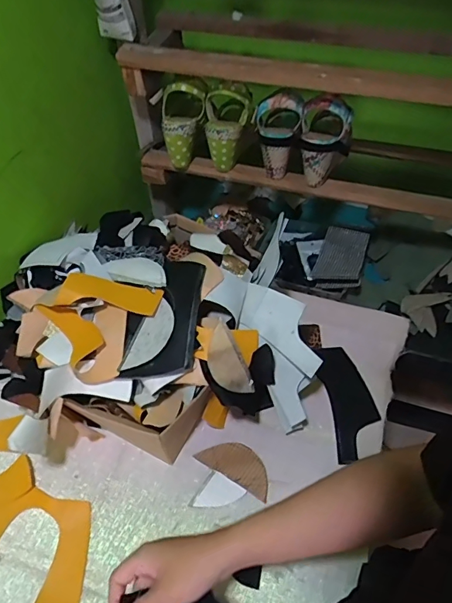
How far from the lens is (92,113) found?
33.57 inches

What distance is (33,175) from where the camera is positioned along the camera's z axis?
0.728 m

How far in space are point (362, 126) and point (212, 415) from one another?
76.1 cm

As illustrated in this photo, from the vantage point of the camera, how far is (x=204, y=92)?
79.4 cm

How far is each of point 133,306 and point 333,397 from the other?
0.323 metres

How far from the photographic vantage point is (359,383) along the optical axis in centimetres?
68.2

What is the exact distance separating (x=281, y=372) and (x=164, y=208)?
59.8 centimetres

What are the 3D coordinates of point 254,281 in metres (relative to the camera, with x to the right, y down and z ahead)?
(0.040, -0.028, 0.633)

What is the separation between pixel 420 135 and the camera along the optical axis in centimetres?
101.1

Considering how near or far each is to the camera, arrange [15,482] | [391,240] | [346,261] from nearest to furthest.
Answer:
[15,482]
[346,261]
[391,240]

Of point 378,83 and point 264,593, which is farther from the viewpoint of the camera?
point 378,83

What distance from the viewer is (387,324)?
731 millimetres

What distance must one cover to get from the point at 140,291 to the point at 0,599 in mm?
398

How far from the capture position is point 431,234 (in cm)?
97.7

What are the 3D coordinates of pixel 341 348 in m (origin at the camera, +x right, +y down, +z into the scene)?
(0.185, 0.075, 0.716)

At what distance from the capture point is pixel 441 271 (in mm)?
953

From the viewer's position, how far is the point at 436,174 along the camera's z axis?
97.7 centimetres

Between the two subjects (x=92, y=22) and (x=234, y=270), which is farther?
(x=92, y=22)

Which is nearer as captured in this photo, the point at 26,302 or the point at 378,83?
the point at 378,83

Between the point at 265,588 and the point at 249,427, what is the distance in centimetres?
19.4

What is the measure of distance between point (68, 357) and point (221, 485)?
0.844ft

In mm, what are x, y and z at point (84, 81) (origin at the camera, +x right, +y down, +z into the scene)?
(-257, -399, 811)

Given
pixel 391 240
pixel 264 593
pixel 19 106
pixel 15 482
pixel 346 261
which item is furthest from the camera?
pixel 391 240
